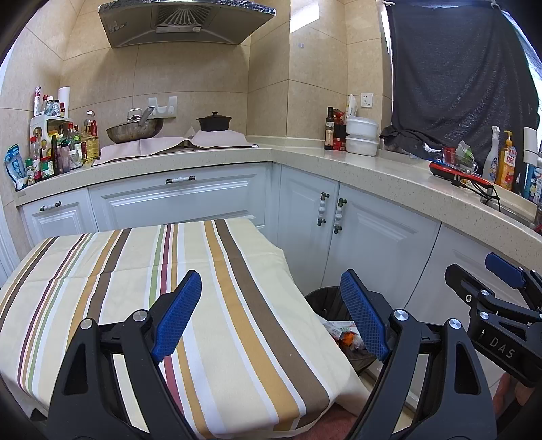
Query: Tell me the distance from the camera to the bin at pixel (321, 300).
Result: Around 59.4 cm.
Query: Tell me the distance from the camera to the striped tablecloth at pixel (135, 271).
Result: Around 34.9 cm.
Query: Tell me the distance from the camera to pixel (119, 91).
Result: Around 83.5 cm.
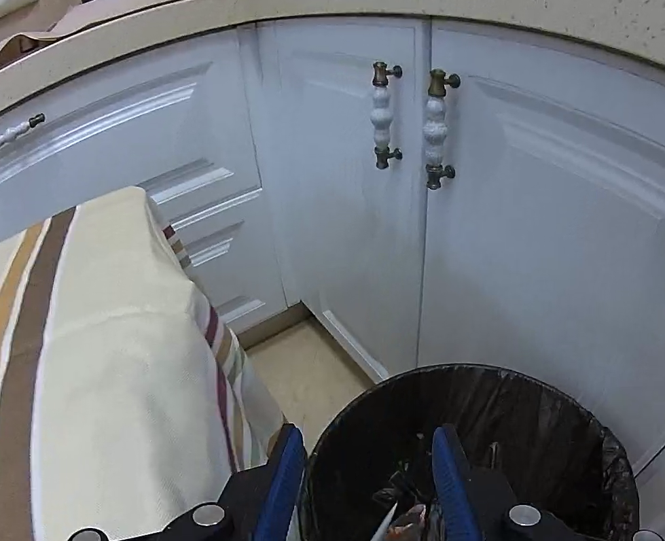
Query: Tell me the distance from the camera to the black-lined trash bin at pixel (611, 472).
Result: Around 25.6 cm.
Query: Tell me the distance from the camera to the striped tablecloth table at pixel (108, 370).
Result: Around 17.9 cm.
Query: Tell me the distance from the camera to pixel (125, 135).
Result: Around 59.2 cm.
